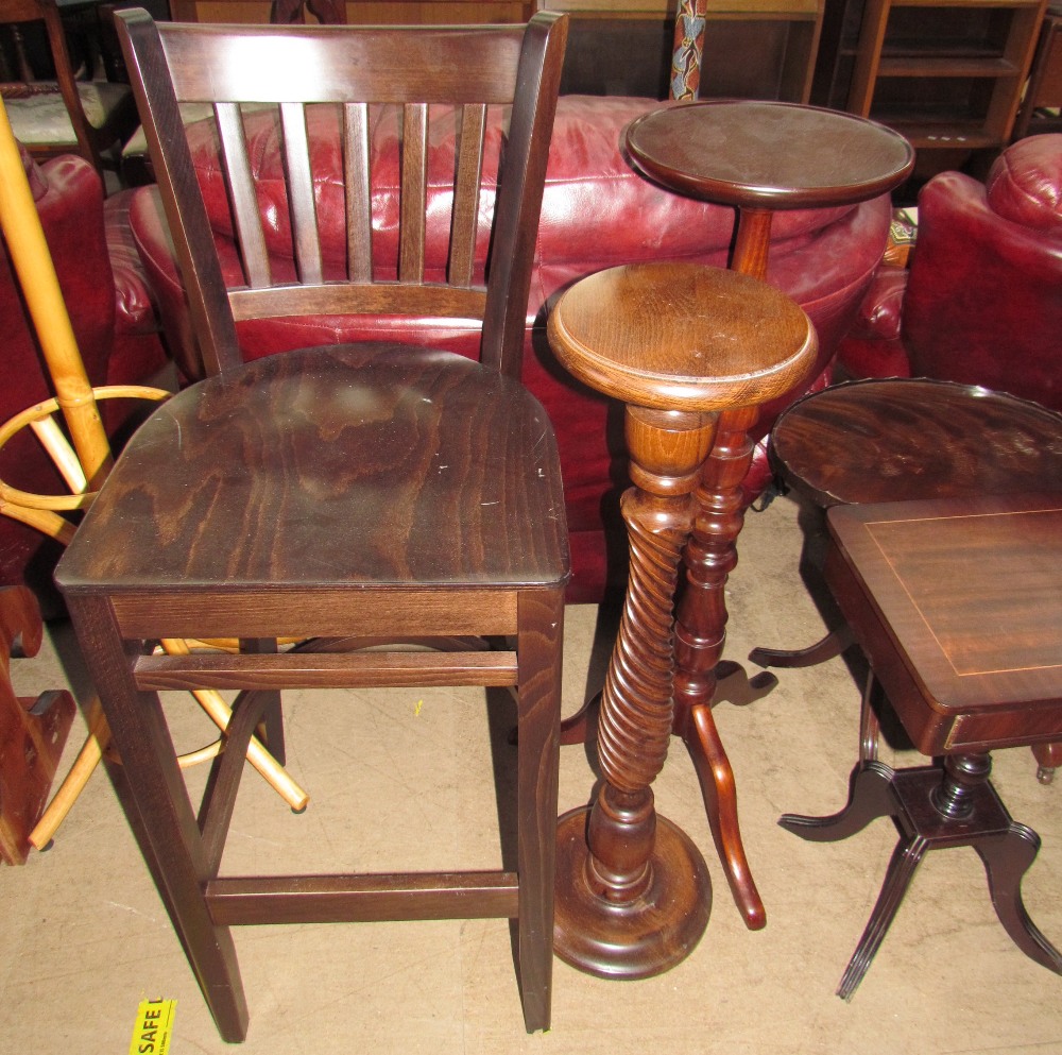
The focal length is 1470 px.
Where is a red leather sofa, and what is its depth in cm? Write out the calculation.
Location: (566, 250)
Edge pixels: (141, 250), (858, 303)
Size in the image = sqrt((858 - 141)^2 + (303 - 250)^2) = 719 px
Actual size ≈ 100.3 cm
Depth = focal length * actual size / size in the image = 1470 * 100.3 / 719 = 205.1 cm
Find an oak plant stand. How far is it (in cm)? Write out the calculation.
Location: (675, 529)
Edge pixels: (622, 975), (697, 269)
Size in the image = sqrt((697 - 622)^2 + (975 - 269)^2) = 710 px
Actual size ≈ 84.5 cm
Depth = focal length * actual size / size in the image = 1470 * 84.5 / 710 = 175.0 cm
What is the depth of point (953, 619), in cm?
169.7
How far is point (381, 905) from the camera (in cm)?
173.1
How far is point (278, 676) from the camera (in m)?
1.56
